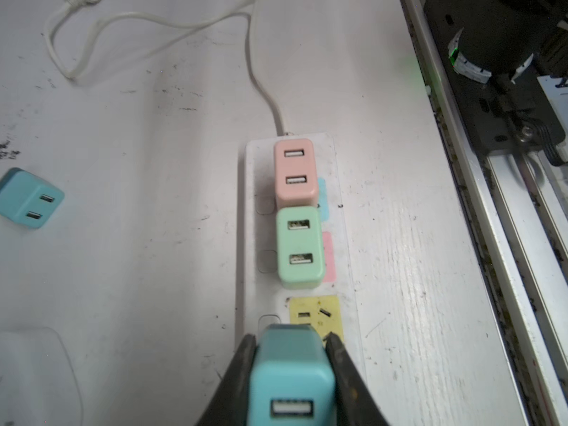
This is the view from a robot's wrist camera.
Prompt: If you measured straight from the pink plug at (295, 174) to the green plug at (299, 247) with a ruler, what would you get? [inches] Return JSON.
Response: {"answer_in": 1.6}

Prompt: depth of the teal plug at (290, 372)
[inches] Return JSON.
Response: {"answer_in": 2.7}

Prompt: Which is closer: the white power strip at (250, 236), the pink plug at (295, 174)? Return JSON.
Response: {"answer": "pink plug"}

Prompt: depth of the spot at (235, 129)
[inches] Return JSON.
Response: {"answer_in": 10.1}

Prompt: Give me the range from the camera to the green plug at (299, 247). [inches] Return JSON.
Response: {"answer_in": 5.2}

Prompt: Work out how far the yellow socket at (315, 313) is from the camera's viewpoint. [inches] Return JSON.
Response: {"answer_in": 6.4}

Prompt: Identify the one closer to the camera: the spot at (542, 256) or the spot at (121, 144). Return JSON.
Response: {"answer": "spot at (542, 256)"}

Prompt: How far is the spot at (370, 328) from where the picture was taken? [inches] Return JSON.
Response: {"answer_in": 7.2}

